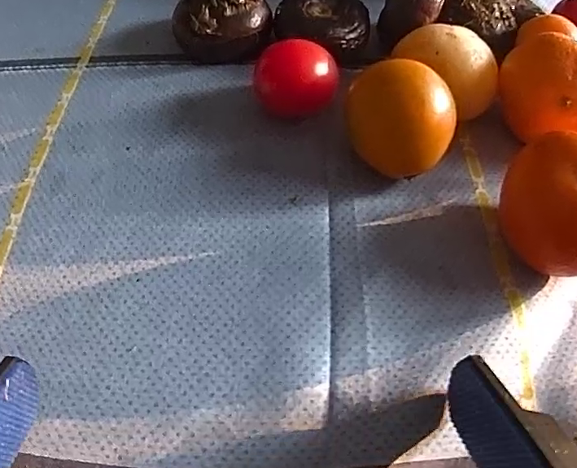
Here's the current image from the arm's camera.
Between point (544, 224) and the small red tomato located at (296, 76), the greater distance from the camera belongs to the small red tomato located at (296, 76).
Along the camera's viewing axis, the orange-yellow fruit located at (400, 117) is 5.7 in out.
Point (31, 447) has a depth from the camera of 4.1 in.
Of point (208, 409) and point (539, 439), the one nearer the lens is point (539, 439).
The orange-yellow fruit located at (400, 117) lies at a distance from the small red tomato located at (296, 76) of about 1.6 in.
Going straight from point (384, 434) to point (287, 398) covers 1.0 in.
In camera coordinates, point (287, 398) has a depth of 4.7 in.
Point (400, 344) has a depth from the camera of 5.2 in.
